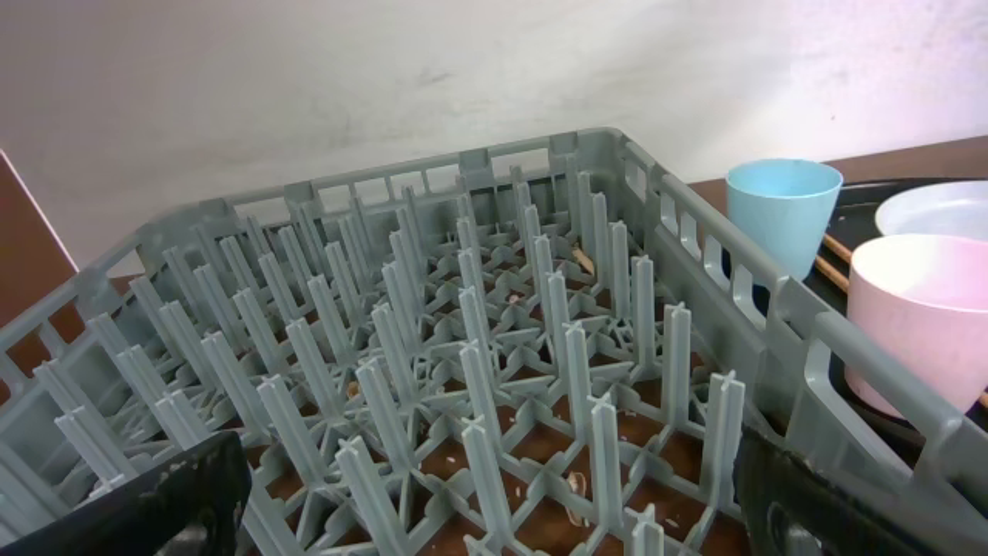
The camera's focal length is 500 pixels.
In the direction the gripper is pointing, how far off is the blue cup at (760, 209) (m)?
0.281 meters
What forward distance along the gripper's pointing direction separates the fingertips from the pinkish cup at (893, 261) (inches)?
7.2 inches
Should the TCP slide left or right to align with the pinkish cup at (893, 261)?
Right
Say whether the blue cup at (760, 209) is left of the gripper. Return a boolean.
False
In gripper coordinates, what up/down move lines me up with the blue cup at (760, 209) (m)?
Down 0.043 meters
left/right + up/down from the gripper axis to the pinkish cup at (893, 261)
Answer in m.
Right 0.221 meters / down 0.041 meters
